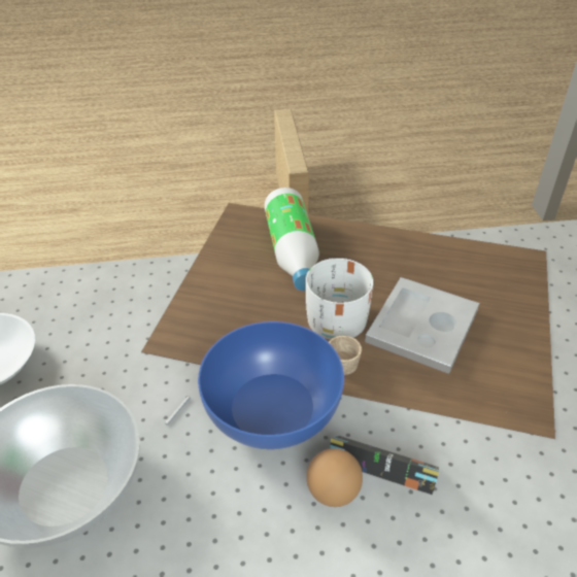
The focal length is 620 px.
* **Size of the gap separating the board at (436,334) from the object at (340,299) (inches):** 0.4
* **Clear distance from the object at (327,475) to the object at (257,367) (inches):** 0.7
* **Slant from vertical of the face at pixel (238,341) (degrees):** 10
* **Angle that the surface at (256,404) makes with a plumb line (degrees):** 90
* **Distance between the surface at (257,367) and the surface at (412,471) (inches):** 8.8
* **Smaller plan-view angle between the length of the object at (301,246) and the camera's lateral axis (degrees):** 81
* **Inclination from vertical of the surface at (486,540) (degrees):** 90
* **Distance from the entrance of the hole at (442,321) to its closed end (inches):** 0.5
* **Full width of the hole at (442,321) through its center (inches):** 1.4
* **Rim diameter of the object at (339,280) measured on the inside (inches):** 3.2
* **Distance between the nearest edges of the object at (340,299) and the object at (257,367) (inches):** 1.8
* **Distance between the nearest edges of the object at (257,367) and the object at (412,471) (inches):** 0.6
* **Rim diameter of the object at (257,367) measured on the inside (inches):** 6.1
